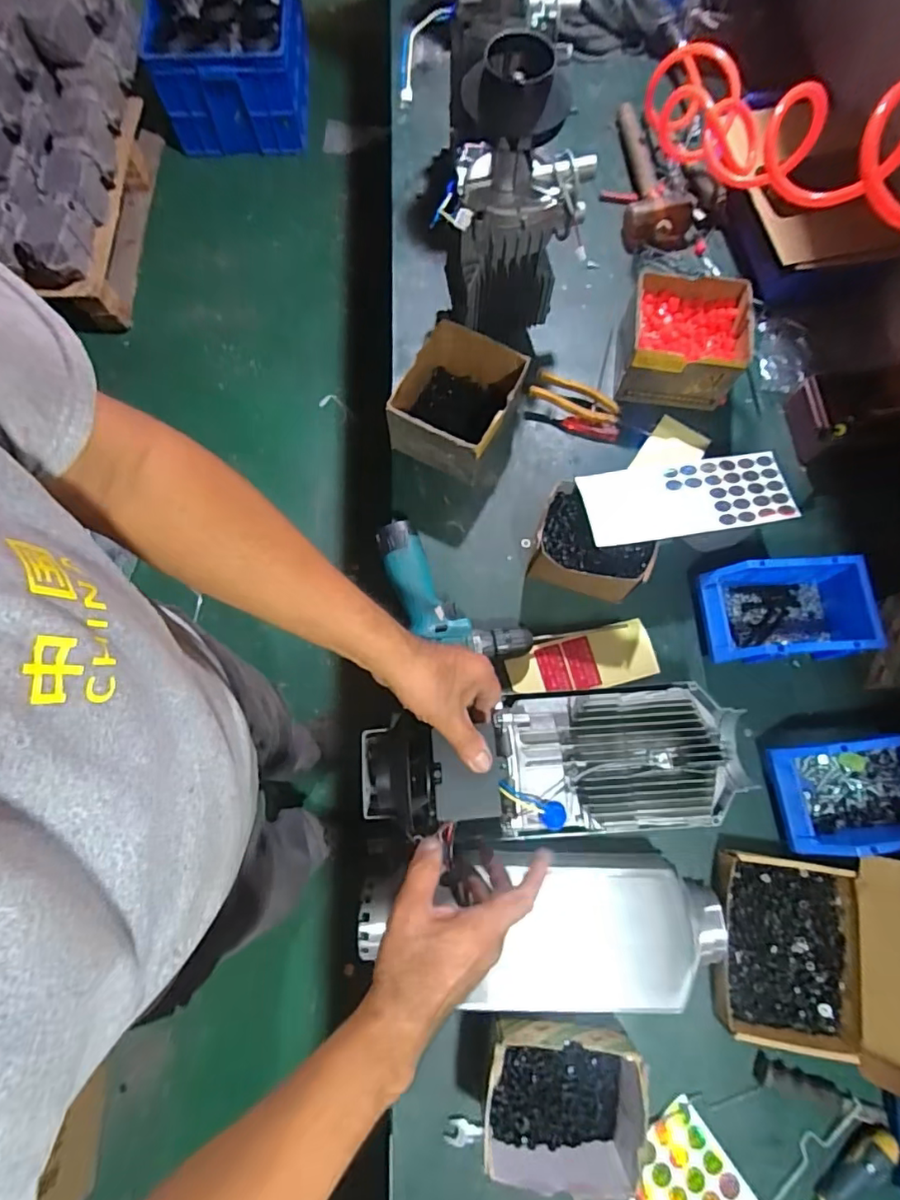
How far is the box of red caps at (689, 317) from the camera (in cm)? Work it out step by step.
Edge pixels: (616, 341), (753, 341)
Actual size: about 19.1 cm
Apparent size = 753 - 616 = 137 px
Focal length: about 560 px
Distance = focal length * actual size / apparent size = 560 * 19.1 / 137 = 78.1 cm
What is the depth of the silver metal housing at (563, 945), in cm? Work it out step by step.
Edge pixels: (358, 933), (726, 933)
Actual size: about 39.9 cm
Apparent size = 726 - 358 = 368 px
Distance = focal length * actual size / apparent size = 560 * 39.9 / 368 = 60.7 cm
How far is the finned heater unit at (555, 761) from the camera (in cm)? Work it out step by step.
Edge pixels: (360, 789), (739, 753)
Actual size: about 36.8 cm
Apparent size = sqrt((739 - 360)^2 + (789 - 753)^2) = 381 px
Distance = focal length * actual size / apparent size = 560 * 36.8 / 381 = 54.1 cm
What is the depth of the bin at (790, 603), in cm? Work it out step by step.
Edge pixels: (699, 613), (877, 605)
Actual size: about 22.1 cm
Apparent size = sqrt((877 - 699)^2 + (613 - 605)^2) = 178 px
Distance = focal length * actual size / apparent size = 560 * 22.1 / 178 = 69.5 cm
